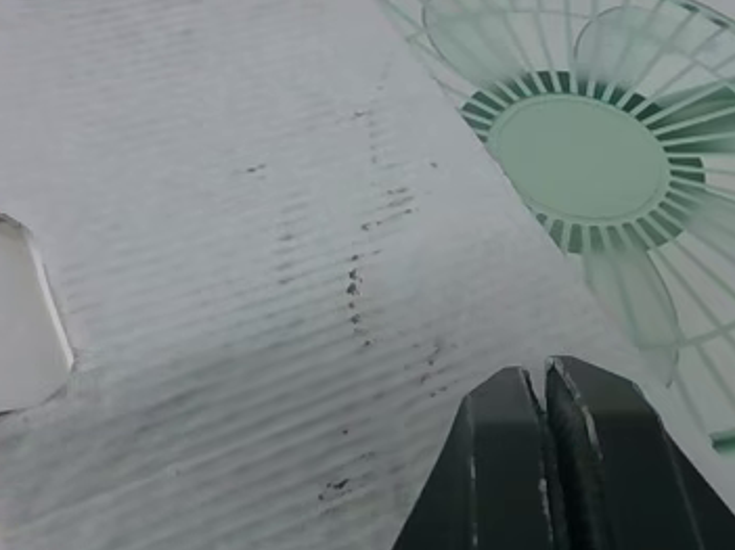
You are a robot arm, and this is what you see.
Work out how far the point at 520,295 is from the camera's viewpoint. No need to be exact. It's roughly 112 mm from the lens.
Of the point at 530,182 and the point at 495,471, is the latter farther from the camera? Write 1 for yes and 0 for no. 0
How far does the point at 93,498 lie from the point of view of this shot? No need to be exact. 94 mm.
what depth is the point at 415,454 at
No need to be exact. Estimated at 99 mm.
I need to know which of the point at 710,235 and the point at 602,542 is farther from the camera. It's the point at 710,235.
Find the distance between the point at 93,498 and the point at 710,235. No need to be exact. The distance is about 96 mm.
